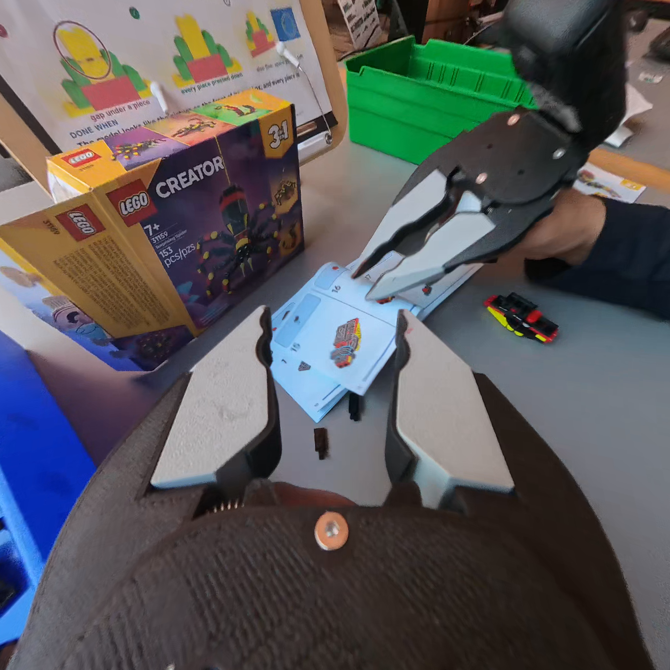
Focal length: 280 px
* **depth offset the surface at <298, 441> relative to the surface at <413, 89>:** -164 mm
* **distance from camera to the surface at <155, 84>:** 220 mm
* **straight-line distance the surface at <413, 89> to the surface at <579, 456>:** 456 mm
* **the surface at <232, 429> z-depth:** 72 mm
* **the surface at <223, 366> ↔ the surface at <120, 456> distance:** 35 mm
